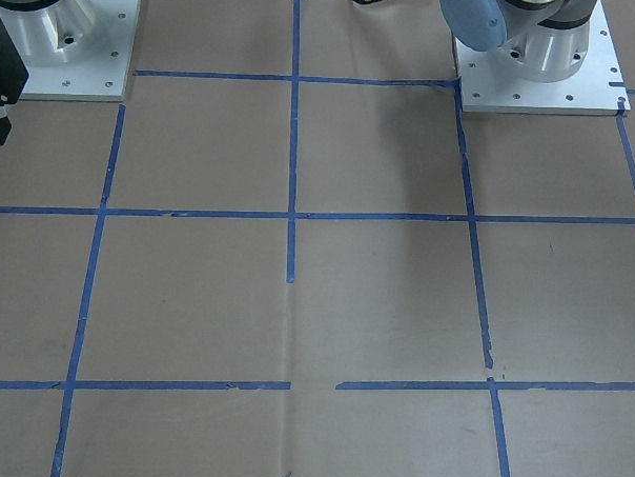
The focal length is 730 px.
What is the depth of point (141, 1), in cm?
115.2
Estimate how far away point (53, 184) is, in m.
0.98
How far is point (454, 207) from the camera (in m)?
0.99
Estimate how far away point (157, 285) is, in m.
0.91
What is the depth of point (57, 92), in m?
1.04
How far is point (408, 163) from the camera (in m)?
1.03
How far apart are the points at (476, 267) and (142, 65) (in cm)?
57.8
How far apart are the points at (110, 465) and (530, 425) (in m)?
0.47
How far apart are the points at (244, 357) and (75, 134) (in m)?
0.42
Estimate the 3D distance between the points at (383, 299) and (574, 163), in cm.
35.8
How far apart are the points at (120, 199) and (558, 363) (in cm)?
60.0
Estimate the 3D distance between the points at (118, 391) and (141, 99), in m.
0.44
